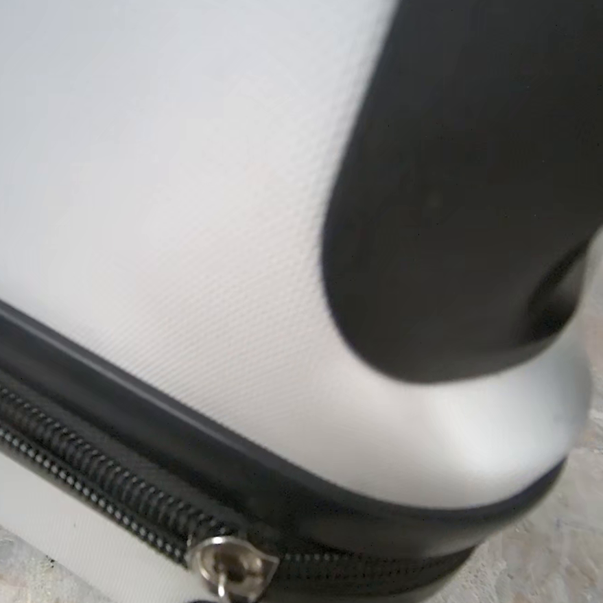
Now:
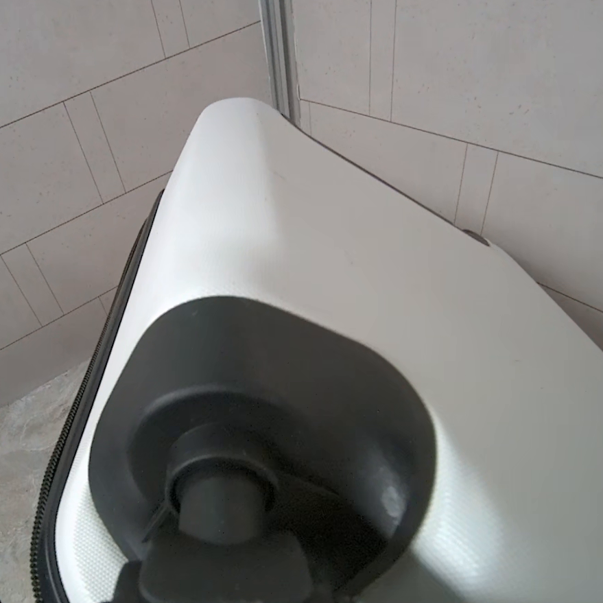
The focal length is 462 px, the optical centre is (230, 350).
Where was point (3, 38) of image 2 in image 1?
out of view
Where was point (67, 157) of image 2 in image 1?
out of view
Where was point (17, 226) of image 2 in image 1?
out of view
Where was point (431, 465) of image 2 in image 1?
moved
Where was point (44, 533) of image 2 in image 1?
moved
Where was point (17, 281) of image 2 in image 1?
out of view
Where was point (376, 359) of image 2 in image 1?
moved
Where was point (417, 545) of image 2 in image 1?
moved
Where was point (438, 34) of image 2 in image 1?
out of view
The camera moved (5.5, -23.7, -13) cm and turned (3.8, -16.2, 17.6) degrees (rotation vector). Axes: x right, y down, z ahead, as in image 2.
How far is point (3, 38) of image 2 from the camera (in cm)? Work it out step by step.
In image 1: out of view, so can't triangulate
Estimated depth ≈ 53.7 cm
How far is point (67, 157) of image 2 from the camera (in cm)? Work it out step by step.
In image 1: out of view, so can't triangulate
Estimated depth ≈ 63.1 cm
